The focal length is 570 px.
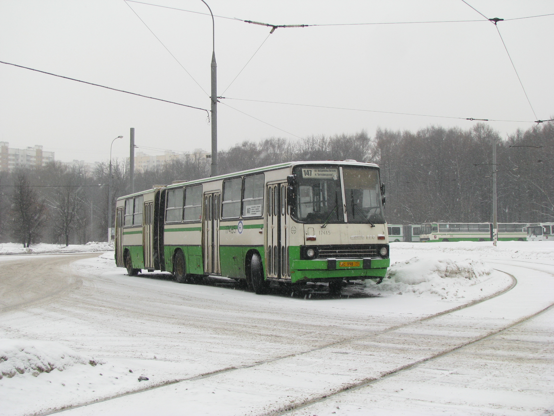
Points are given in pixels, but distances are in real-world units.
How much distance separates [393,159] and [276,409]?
6860 cm

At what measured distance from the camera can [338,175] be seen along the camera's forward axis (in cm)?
1291

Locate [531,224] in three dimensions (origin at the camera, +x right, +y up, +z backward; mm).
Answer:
(29104, -1870, -64625)

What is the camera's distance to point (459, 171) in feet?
226

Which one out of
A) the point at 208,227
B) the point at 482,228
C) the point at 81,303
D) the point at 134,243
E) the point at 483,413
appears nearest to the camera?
the point at 483,413

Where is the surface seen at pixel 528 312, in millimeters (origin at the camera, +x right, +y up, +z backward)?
(4410, -1821, -9898)

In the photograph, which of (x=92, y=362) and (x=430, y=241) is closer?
(x=92, y=362)

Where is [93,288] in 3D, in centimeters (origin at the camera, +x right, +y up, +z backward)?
(-515, -226, -1586)

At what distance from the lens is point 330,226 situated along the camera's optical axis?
12.6 meters

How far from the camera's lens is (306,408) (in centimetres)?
461

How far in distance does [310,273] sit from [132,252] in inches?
482

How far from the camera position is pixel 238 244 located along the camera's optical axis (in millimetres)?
14719

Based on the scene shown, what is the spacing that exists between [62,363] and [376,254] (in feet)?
28.1

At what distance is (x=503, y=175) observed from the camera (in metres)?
66.6

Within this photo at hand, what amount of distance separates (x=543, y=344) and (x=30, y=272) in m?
20.2

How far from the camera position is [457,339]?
296 inches

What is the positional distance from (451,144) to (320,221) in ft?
203

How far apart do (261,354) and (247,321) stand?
2744 mm

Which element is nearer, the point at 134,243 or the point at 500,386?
the point at 500,386

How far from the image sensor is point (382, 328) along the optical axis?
858 cm

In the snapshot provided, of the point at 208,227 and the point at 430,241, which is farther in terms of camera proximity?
the point at 430,241

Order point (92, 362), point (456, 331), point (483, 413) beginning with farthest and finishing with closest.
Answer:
point (456, 331) → point (92, 362) → point (483, 413)

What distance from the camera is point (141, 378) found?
18.1 ft
